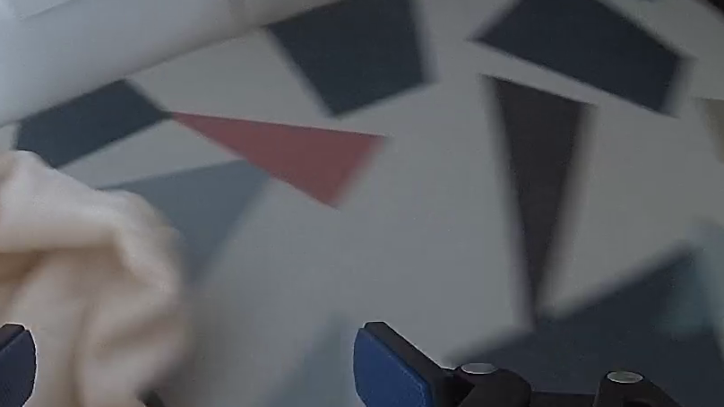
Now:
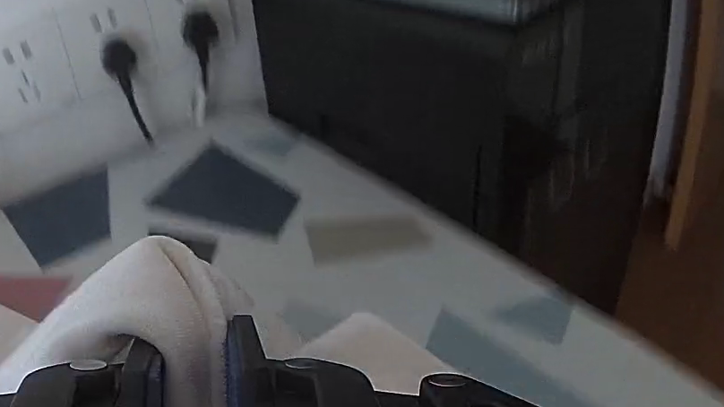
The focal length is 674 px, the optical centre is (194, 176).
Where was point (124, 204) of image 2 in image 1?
[443, 37]
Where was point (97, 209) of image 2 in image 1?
[401, 43]
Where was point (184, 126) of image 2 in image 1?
out of view
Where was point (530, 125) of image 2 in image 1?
out of view
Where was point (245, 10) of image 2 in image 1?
out of view
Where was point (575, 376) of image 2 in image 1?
out of view
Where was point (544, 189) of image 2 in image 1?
out of view
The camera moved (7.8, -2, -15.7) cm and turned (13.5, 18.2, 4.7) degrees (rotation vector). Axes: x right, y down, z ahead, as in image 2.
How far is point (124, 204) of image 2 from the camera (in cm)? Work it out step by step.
In image 1: (443, 37)
Lens distortion: too large to triangulate
Depth ~ 56.8 cm
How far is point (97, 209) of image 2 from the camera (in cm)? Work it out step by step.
In image 1: (401, 43)
Lens distortion: too large to triangulate
Depth ~ 57.0 cm
